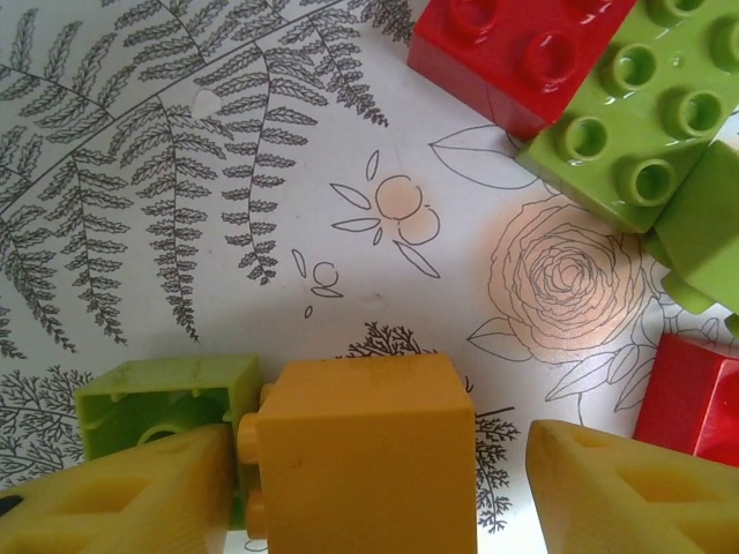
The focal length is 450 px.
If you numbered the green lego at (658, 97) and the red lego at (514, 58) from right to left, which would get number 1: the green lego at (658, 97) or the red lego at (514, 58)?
The green lego.
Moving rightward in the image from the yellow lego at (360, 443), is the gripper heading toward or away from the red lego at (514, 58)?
Toward.
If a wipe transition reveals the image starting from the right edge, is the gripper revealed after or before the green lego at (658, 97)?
After.
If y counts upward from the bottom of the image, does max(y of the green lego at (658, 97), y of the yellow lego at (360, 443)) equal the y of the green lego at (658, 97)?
Yes.
